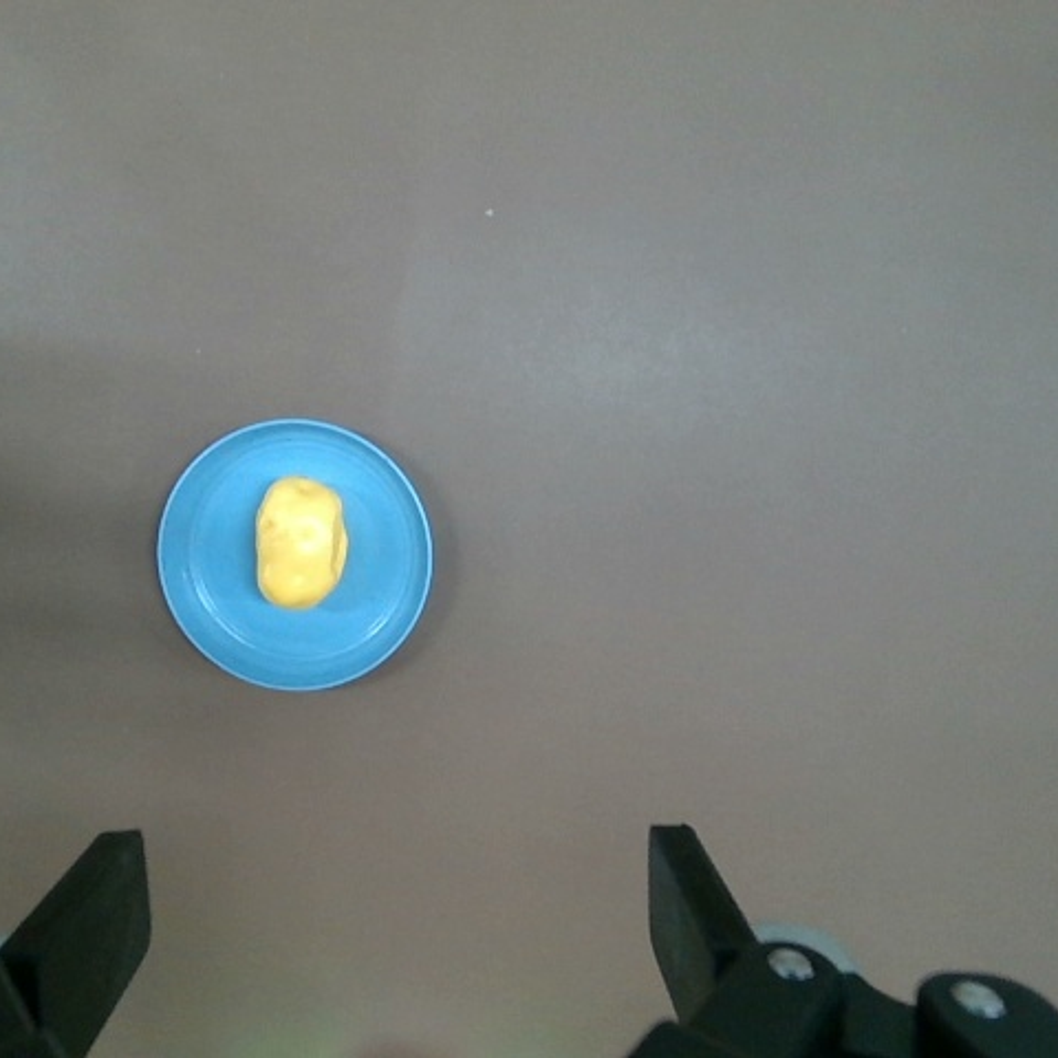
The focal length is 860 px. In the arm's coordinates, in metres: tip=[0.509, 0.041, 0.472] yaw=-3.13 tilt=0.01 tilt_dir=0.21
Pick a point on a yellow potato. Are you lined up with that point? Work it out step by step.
Yellow potato: at (300, 534)
Going straight down, the gripper lands at: (442, 536)
Gap right in the image: about -0.096 m
Gap up in the image: about 0.009 m
Image right, in the arm's axes = (cos(yaw), sin(yaw)) = (cos(-3.13), sin(-3.13)) = (-1.000, -0.012)
Image up, in the arm's axes = (-sin(yaw), cos(yaw)) = (0.012, -1.000)
Move = gap right * image right + gap up * image up = -0.096 * (-1.000, -0.012) + 0.009 * (0.012, -1.000) = (0.096, -0.008) m
Target = tip + move = (0.509, 0.041) + (0.096, -0.008) = (0.605, 0.033) m
Distance to move = sqrt(0.096^2 + (-0.008)^2) = 0.096 m
Lined up (within 0.02 m)? 0.096 >= 0.02, so no
